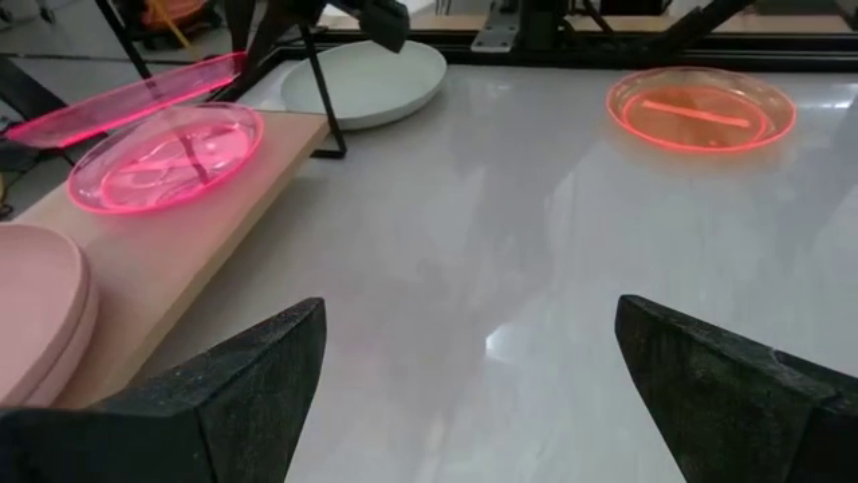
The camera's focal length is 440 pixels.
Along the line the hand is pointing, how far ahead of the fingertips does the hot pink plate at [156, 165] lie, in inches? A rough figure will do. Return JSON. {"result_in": 10}
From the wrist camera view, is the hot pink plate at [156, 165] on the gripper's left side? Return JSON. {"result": true}
